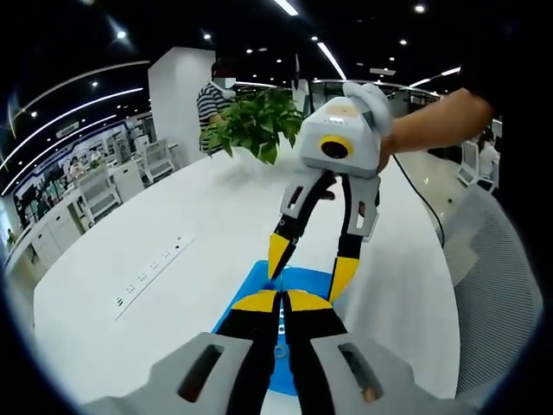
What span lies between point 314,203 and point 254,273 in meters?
0.14

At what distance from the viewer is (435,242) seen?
0.30 m

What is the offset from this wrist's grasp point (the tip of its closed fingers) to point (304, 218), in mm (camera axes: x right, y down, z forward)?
(21, -48, 72)

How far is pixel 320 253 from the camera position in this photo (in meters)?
0.34

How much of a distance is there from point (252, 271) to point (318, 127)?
8.14 inches

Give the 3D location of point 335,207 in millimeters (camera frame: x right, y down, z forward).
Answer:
(148, -4, 474)

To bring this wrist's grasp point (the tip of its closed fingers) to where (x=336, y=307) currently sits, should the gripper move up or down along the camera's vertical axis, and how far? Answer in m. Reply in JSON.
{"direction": "down", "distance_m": 0.090}

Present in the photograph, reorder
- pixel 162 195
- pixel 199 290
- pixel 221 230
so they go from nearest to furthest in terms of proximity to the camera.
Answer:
pixel 199 290
pixel 221 230
pixel 162 195

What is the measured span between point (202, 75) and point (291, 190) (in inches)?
141.72

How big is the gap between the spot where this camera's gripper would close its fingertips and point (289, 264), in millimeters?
212

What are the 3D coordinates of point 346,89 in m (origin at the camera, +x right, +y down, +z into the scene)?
(0.062, -0.111, 0.136)

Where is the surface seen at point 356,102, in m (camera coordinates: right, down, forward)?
(0.067, -0.093, 0.131)

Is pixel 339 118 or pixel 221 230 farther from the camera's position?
pixel 221 230

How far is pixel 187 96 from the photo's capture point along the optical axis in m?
2.36

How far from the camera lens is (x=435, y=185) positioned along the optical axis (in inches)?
86.56

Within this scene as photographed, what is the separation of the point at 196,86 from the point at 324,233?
3.37 metres

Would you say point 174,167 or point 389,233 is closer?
point 389,233

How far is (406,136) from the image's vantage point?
19.0 centimetres

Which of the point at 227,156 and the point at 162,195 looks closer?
the point at 162,195

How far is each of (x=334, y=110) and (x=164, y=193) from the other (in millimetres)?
780

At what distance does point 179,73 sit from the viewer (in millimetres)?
2041

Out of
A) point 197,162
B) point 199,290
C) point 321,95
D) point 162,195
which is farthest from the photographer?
point 321,95

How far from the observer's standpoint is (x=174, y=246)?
38.1cm

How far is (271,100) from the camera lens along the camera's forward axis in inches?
23.87

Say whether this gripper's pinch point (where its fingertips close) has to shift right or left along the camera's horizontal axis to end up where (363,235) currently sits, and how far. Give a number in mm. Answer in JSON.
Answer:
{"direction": "right", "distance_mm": 75}

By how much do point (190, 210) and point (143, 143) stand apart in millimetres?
3092

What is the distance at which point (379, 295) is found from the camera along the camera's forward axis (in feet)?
0.78
